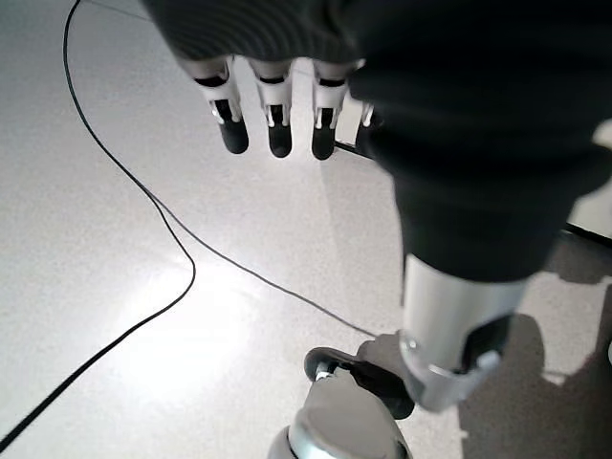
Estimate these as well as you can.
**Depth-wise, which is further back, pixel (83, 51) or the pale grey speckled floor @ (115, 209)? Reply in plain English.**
Pixel (83, 51) lies farther out.

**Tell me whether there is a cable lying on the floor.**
Yes, a thin dark cable is lying across the floor.

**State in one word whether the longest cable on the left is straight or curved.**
Curved

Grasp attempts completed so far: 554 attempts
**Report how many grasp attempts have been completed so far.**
So far, 554 grasp attempts have been completed.

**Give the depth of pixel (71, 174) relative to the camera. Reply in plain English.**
Approximately 24.0 in.

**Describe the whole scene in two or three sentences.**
The view looks down at a pale, shiny floor with thin dark cables running across it. Black and silver robotic fingers hang in from the top, with a large blurry black and white part close to the camera on the right. A rounded silver-grey part with a dark base is at the bottom, and shadows fall on the floor at the lower right.

